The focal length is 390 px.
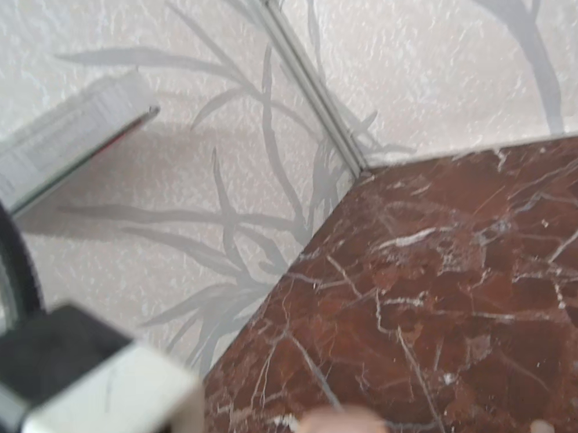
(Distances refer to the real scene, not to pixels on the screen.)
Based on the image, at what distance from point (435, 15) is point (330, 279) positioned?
391 mm

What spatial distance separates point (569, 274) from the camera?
358mm

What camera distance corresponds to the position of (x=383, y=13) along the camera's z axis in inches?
24.38

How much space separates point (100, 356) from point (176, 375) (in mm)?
17

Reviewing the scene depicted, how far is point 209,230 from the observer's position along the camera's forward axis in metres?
0.693

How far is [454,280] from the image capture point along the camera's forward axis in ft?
1.447

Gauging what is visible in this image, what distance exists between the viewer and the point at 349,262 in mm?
600

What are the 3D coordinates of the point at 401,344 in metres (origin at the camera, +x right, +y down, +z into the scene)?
(0.125, 0.134, 0.420)

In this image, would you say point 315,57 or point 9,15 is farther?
point 315,57

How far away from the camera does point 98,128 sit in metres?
0.507

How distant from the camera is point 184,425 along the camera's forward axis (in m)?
0.088

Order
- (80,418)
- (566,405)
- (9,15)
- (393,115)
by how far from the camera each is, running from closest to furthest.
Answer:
(80,418) → (566,405) → (9,15) → (393,115)

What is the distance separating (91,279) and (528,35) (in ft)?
2.233

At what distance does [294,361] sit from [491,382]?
0.254m

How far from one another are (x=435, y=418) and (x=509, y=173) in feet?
1.125

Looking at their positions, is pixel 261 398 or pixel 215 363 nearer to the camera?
pixel 261 398

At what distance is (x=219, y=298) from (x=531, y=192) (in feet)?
1.673

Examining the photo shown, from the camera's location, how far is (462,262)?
45.4 centimetres

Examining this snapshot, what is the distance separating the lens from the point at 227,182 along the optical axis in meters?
0.714

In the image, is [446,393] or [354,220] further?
[354,220]

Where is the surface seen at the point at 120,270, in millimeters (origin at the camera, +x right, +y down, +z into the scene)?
(-254, 80, 614)

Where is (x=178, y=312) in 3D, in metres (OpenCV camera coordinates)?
(-0.183, 0.152, 0.662)

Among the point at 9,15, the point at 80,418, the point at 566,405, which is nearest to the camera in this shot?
the point at 80,418
